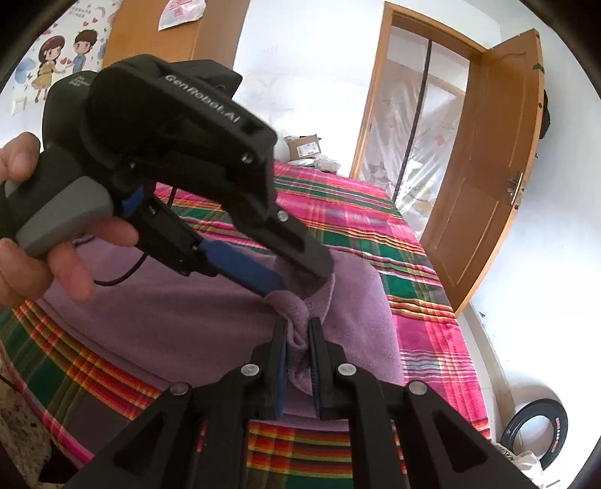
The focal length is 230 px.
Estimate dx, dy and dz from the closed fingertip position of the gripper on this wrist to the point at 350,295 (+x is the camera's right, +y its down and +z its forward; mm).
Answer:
(35, -14, 30)

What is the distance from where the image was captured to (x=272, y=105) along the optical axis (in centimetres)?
130.9

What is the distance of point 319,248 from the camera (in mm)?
117

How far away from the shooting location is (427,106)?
133.5 centimetres

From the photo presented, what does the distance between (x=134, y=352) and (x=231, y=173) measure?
132 mm

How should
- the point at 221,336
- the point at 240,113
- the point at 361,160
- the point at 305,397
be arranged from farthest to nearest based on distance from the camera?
1. the point at 361,160
2. the point at 221,336
3. the point at 305,397
4. the point at 240,113

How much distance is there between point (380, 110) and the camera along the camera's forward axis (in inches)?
55.76

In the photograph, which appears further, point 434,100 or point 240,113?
point 434,100

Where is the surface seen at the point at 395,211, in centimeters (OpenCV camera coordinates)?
(22.2, -11.8, 48.5)

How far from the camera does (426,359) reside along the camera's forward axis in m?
0.163

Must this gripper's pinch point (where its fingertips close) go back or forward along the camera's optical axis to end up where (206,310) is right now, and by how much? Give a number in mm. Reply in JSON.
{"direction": "forward", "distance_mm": 32}

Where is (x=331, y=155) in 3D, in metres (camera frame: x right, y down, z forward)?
(0.225, -0.749, 1.455)

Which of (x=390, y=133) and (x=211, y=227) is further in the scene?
(x=390, y=133)

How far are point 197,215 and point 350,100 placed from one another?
145.4cm

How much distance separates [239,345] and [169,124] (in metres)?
0.130

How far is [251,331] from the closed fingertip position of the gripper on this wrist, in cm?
4.2

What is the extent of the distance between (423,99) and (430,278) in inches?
74.81

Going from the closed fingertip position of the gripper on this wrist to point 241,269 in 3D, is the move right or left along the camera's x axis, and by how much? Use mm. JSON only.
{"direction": "left", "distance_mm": 36}

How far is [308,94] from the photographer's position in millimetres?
1243

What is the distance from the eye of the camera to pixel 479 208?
3.347ft

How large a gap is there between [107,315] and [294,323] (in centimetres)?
15.1

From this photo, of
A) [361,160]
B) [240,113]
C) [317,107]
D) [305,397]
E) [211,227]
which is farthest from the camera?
[361,160]

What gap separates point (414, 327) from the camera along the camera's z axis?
0.637ft

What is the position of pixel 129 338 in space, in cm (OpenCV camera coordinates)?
(-12.0, 5.3, 12.5)

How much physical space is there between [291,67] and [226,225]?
1.522 metres

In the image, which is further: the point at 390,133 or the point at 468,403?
the point at 390,133

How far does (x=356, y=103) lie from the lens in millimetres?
1231
